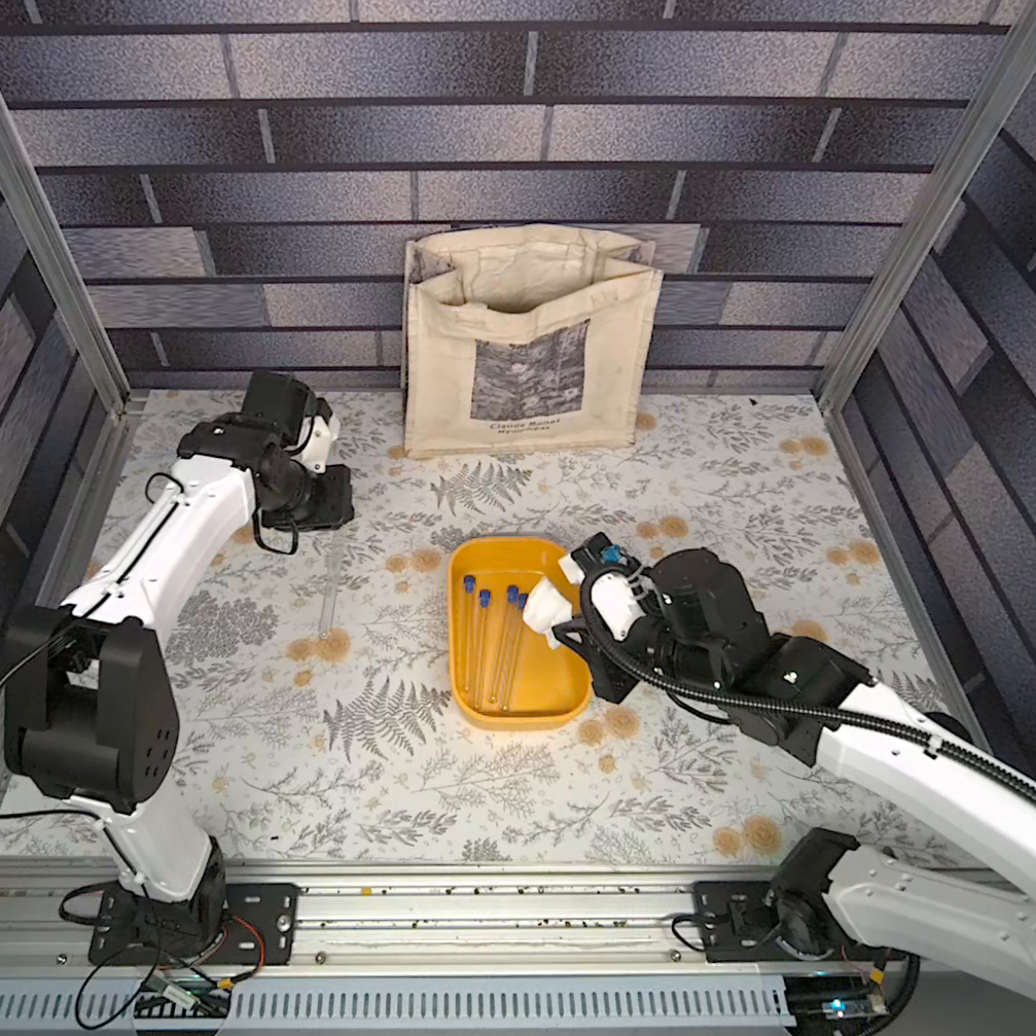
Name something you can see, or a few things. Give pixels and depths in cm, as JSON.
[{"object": "beige canvas tote bag", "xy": [514, 337], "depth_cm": 94.9}]
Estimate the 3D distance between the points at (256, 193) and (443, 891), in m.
0.878
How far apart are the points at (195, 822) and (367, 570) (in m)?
0.363
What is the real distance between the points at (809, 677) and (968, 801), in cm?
11.6
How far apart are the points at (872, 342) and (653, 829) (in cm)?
81.2
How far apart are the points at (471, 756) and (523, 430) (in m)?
0.474
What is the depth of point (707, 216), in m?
1.039
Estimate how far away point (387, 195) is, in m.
1.010
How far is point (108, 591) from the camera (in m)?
0.497
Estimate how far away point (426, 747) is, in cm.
87.2
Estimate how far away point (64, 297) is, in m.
1.093
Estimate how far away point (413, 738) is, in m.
0.880
